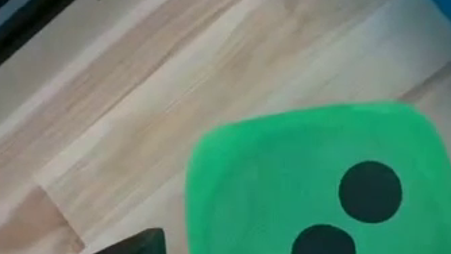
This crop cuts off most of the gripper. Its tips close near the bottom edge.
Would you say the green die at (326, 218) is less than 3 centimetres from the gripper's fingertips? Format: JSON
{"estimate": true}
